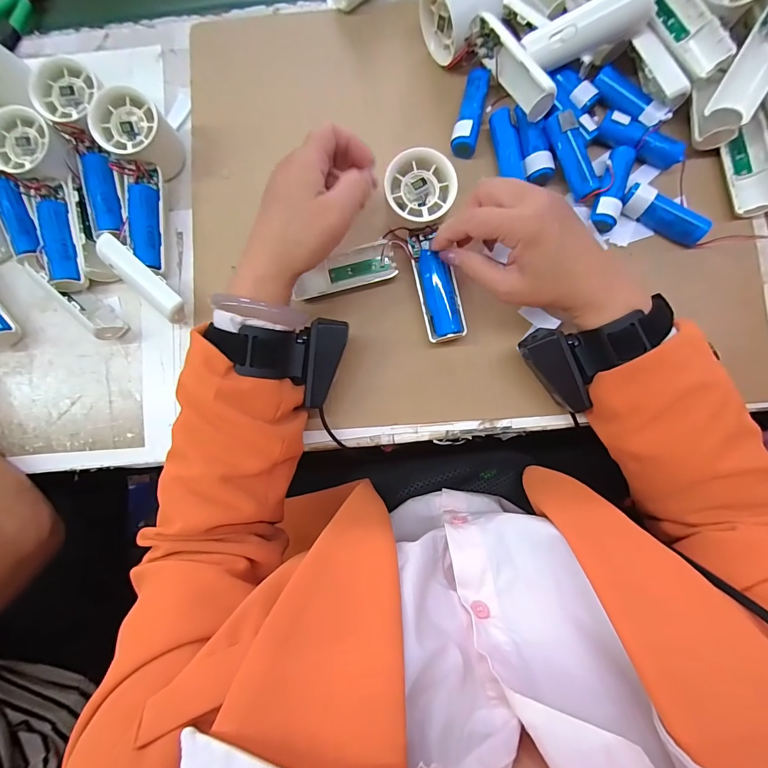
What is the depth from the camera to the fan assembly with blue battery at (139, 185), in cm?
34.2
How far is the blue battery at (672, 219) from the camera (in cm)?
33.1
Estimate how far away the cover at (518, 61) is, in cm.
32.1
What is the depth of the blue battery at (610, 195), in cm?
33.4
